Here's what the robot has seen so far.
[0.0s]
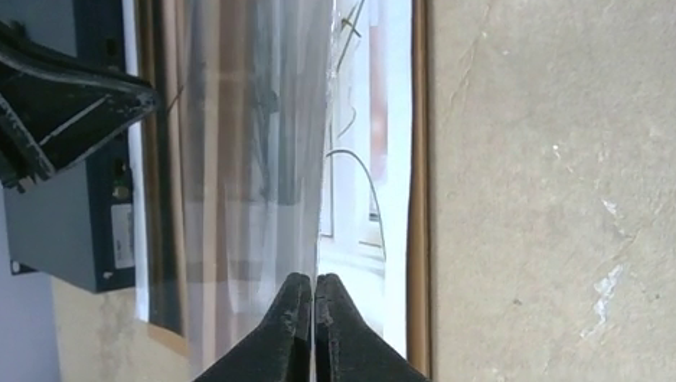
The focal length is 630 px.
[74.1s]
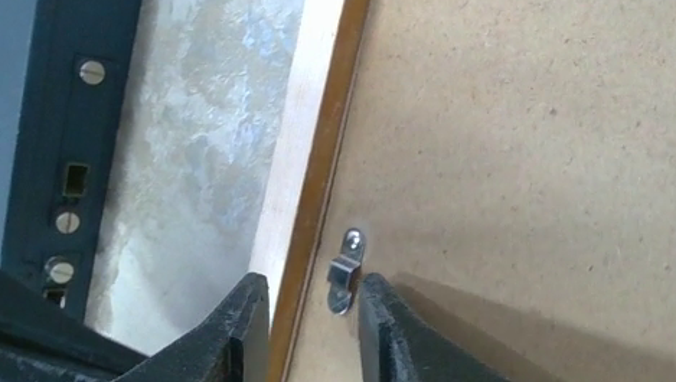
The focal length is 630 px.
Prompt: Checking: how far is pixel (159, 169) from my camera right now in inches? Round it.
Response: 10 in.

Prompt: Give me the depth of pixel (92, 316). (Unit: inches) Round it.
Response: 12 in.

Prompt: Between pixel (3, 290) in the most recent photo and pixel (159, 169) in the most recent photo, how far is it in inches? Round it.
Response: 4 in.

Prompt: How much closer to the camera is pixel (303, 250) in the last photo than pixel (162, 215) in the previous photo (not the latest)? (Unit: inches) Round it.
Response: 12 in.

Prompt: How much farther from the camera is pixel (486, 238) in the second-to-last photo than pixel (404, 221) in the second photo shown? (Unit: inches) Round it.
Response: 4 in.

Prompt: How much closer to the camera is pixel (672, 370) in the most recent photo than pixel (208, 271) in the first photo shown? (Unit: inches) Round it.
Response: 12 in.

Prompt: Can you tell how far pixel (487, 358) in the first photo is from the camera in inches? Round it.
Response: 10 in.

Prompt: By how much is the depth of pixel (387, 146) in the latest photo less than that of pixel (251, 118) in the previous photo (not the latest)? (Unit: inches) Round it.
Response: 8 in.

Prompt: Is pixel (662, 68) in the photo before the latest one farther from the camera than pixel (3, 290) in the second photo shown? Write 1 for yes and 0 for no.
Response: 1

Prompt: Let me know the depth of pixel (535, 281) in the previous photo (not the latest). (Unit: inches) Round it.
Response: 9 in.

